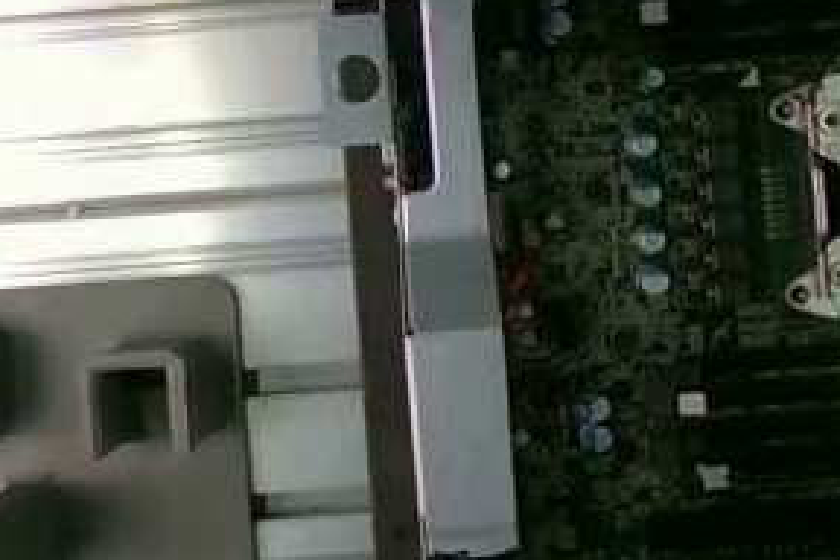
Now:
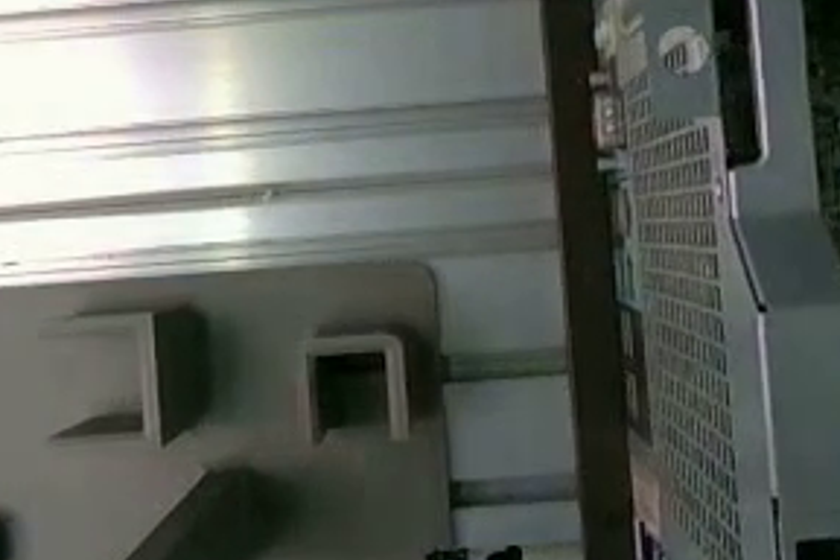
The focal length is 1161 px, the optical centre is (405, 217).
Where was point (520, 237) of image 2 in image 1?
[329, 252]
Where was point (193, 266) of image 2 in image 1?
[3, 282]
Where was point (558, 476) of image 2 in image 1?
[356, 489]
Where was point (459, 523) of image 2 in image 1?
[261, 535]
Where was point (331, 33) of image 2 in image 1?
[135, 52]
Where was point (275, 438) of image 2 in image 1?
[78, 452]
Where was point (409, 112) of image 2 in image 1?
[212, 129]
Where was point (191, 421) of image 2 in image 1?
out of view
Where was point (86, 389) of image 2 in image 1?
out of view
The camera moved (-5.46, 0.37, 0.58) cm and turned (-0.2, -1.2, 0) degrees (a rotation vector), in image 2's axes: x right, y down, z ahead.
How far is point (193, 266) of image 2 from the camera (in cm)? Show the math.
Match in image 1: (3, 282)
Lens distortion: small
Corrected for the turn = (3, 282) rotated by (0.2, 1.2, 0) degrees = (30, 277)
Disparity in x = 30 − 193 = -163 px
Pixels from centre = 30 − 405 = -375 px
Depth = (focal length × move right − pixels from centre × move ahead) ÷ disparity = (1161 × (-5.46) − (-375) × 0.58) ÷ (-163) = (-6339.06 − (-217.5)) ÷ (-163) = -6121.56 ÷ (-163) = 37.6 cm
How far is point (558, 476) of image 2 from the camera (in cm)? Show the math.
Match in image 1: (356, 489)
Lens distortion: small
Corrected for the turn = (356, 489) rotated by (0.2, 1.2, 0) degrees = (380, 485)
Disparity in x = 380 − 558 = -178 px
Pixels from centre = 380 − 405 = -25 px
Depth = (focal length × move right − pixels from centre × move ahead) ÷ disparity = (1161 × (-5.46) − (-25) × 0.58) ÷ (-178) = (-6339.06 − (-14.5)) ÷ (-178) = -6324.56 ÷ (-178) = 35.5 cm
